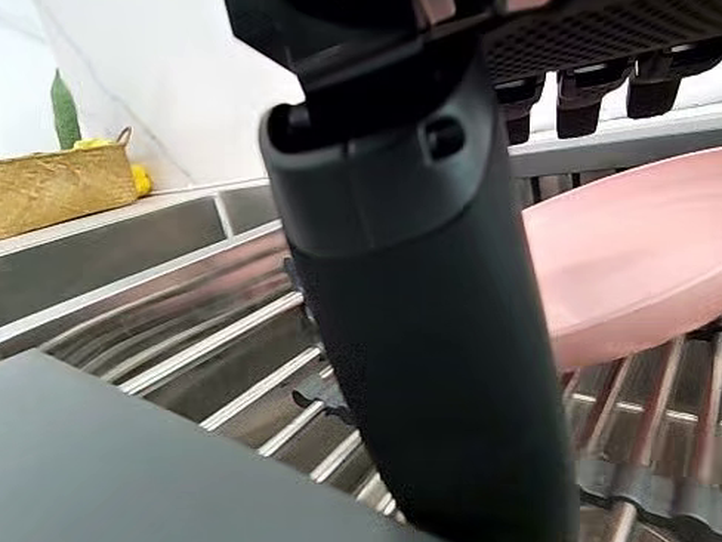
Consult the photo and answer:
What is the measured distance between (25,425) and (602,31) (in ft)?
0.444

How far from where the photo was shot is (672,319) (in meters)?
0.124

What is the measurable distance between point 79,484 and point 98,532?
1.7 centimetres

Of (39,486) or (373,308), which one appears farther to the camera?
(39,486)

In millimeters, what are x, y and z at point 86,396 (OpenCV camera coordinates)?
(-65, 30, 108)

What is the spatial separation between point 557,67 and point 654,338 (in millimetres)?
91

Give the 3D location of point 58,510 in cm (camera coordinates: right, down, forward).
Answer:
(-5.0, 3.9, 7.5)

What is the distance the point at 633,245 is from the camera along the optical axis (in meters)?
0.251

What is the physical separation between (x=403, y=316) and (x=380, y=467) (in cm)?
2.3

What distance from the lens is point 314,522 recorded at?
65 millimetres

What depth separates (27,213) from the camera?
71.9 cm

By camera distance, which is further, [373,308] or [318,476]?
[318,476]

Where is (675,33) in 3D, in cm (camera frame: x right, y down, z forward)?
(4.8, -3.6, 6.6)

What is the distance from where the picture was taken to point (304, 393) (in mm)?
198

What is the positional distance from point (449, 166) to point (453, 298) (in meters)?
0.014

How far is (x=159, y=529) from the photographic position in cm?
6.8

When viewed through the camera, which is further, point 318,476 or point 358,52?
point 318,476

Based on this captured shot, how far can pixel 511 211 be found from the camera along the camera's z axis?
4.8 cm

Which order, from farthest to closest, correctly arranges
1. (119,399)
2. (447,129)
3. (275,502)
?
(119,399), (275,502), (447,129)

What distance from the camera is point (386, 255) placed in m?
0.050

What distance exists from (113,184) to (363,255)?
33.69 inches

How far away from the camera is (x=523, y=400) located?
5.2 cm

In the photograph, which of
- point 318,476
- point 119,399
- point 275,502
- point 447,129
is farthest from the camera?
point 318,476
